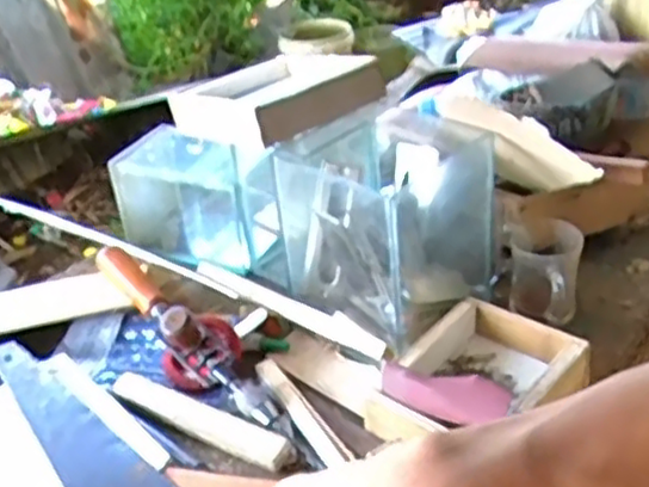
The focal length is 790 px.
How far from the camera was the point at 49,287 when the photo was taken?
909mm

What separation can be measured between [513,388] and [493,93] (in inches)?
20.78

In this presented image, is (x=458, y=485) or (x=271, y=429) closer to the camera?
(x=458, y=485)

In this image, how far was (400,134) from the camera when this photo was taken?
1020mm

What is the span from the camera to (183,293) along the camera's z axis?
0.901m

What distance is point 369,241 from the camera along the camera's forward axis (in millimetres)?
781

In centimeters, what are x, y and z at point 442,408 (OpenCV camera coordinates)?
(9.5, 13.4, 63.6)

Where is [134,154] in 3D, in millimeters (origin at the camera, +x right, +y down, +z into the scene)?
(-224, -105, 934)

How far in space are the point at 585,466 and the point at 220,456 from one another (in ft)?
1.500

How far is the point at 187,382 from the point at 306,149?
0.310m

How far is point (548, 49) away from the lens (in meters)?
1.042

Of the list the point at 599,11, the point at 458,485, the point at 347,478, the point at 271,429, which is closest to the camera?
the point at 458,485

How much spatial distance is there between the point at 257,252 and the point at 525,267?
32.7cm

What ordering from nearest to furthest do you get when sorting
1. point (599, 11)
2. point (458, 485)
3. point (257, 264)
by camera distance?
point (458, 485) < point (257, 264) < point (599, 11)

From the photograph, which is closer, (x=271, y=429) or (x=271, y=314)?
(x=271, y=429)

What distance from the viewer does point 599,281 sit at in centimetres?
83.3

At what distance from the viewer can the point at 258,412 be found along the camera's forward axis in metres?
0.709

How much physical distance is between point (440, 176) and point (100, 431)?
1.358 feet

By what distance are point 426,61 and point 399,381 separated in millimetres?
849

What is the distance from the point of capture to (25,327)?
2.875 ft

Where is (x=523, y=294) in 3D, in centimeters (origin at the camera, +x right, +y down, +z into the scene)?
(20.2, 5.2, 79.5)

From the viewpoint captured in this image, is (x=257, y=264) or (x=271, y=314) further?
(x=257, y=264)

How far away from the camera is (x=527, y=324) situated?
0.733 meters
